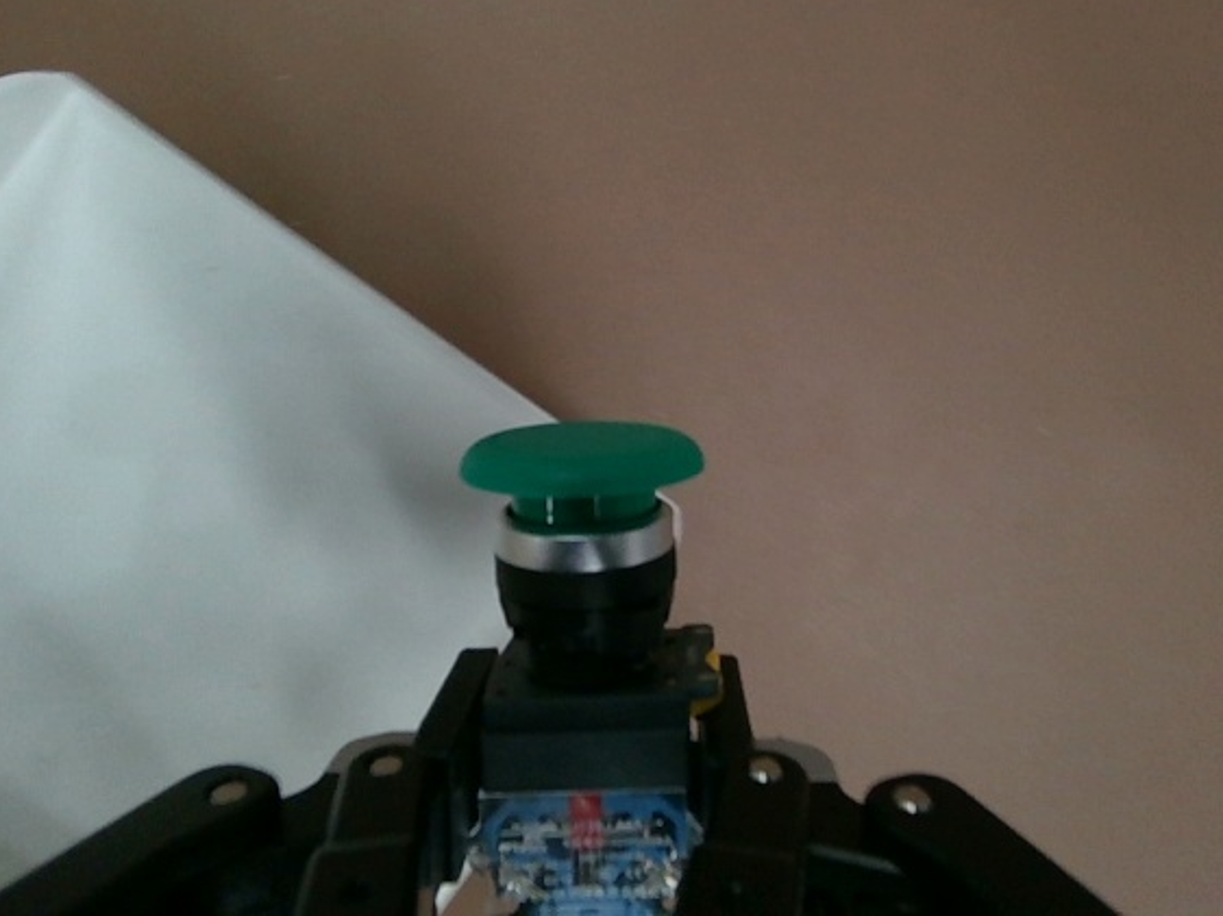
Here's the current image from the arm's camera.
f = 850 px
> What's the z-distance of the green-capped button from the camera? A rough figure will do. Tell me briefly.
Around 14 cm.
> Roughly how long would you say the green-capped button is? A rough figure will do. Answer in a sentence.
I'd say 4 cm.
